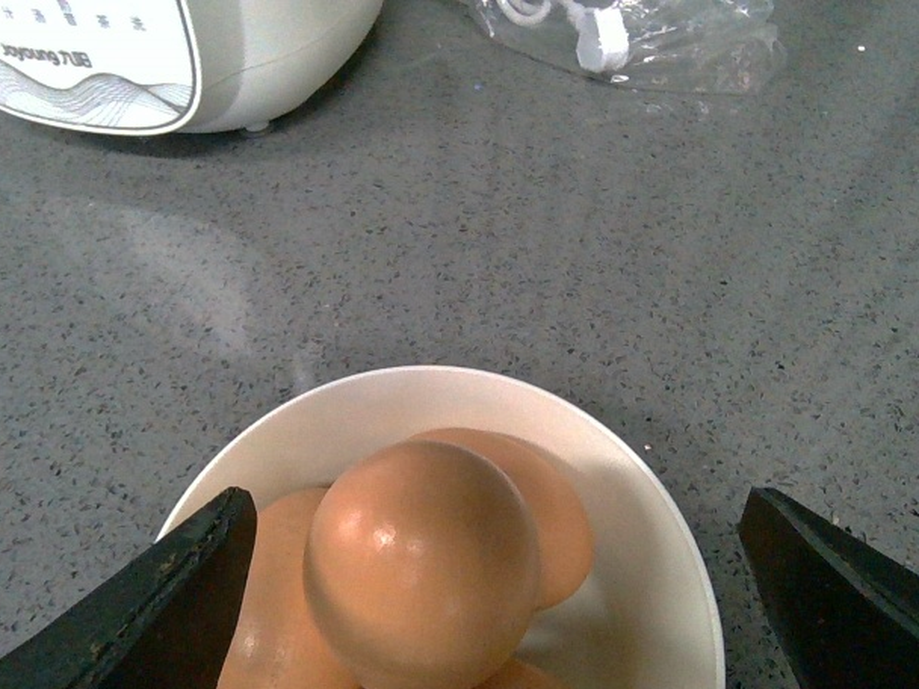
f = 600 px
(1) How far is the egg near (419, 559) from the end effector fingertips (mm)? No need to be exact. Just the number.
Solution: 17
